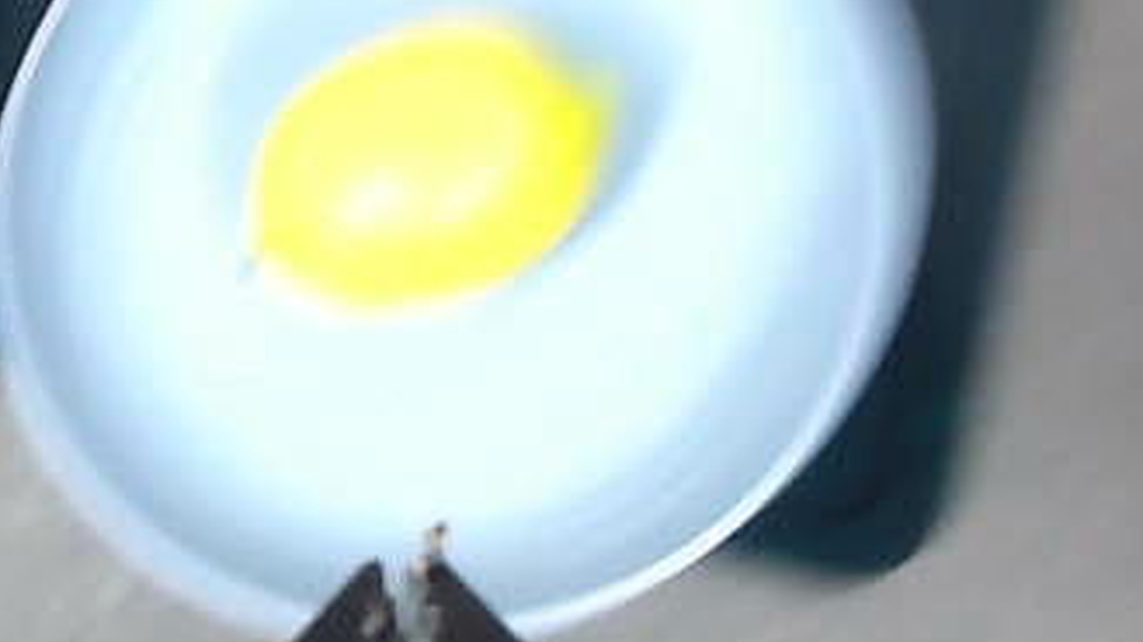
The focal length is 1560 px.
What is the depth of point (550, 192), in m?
0.308
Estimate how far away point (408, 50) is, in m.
0.307
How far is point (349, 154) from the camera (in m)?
0.306
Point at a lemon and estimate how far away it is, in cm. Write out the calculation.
Location: (425, 168)
Edge pixels: (255, 161), (599, 161)
Apparent size = 599 - 255 = 344 px
Real size ≈ 6.9 cm
Depth = focal length · real size / apparent size = 1560 · 6.9 / 344 = 31.3 cm
